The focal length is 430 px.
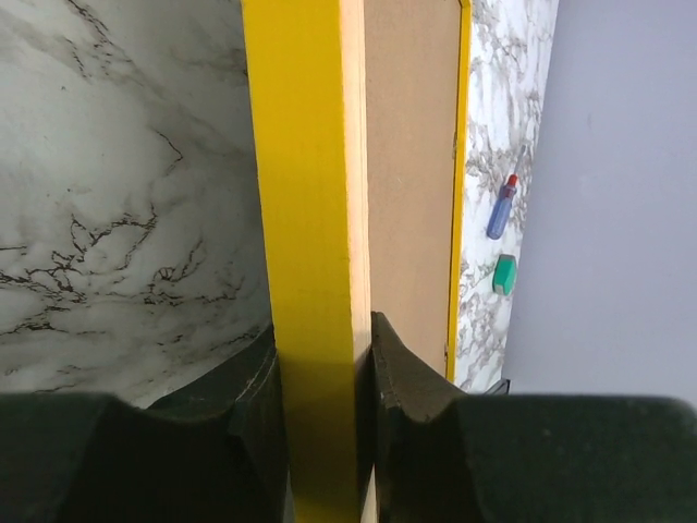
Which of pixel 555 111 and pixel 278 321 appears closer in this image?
pixel 278 321

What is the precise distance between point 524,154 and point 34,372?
697 mm

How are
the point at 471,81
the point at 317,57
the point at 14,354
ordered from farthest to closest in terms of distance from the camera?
the point at 471,81 > the point at 14,354 > the point at 317,57

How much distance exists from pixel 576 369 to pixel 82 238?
794mm

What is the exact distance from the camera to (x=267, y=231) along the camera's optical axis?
0.314ft

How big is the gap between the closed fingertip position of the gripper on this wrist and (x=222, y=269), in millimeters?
73

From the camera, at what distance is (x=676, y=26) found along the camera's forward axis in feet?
2.201

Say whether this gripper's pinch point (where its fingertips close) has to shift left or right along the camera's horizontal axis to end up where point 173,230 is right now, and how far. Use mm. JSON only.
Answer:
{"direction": "left", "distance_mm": 65}

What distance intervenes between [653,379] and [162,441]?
82.9 cm

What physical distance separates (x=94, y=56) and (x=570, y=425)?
16.6cm

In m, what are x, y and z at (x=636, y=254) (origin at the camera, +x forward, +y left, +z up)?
(0.693, -0.466, 0.020)

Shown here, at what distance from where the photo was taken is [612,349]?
2.335 ft

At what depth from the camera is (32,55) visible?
123mm

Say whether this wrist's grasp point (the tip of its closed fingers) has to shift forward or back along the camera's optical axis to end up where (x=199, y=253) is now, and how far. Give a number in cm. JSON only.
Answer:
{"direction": "forward", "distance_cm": 3.5}

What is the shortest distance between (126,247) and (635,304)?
0.770m

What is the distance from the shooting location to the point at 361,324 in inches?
4.09

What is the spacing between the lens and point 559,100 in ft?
2.487

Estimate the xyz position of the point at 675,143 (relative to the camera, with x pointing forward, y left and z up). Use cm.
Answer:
(66.8, -51.2, 19.5)

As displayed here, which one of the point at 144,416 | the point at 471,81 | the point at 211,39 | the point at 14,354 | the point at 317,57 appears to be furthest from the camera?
the point at 471,81

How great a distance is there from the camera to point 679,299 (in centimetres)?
66.2

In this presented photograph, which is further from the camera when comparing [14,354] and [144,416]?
[14,354]

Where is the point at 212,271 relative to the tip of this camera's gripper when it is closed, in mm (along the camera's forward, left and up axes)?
(43, 56, 17)

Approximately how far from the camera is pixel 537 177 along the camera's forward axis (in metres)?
0.772

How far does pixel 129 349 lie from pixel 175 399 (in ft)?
0.342

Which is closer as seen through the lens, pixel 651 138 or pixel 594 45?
pixel 651 138

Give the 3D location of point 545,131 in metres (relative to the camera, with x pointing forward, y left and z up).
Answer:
(0.769, -0.350, 0.245)

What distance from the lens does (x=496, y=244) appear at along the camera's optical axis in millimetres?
612
